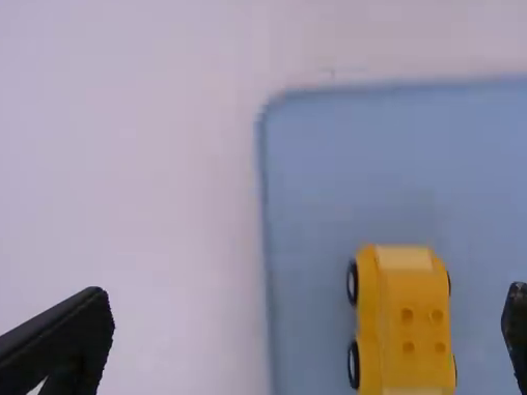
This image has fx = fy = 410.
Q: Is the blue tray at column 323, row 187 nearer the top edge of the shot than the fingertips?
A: yes
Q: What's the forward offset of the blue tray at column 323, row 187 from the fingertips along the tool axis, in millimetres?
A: 173
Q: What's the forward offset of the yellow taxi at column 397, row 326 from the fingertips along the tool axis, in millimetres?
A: 70
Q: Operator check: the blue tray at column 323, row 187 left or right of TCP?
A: right
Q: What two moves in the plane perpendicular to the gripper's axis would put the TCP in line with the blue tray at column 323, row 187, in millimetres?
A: right: 12, down: 67
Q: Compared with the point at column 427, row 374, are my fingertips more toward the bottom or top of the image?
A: top
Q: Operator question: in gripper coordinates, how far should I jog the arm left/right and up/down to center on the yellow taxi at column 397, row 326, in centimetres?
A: right: 4.4, down: 8.4
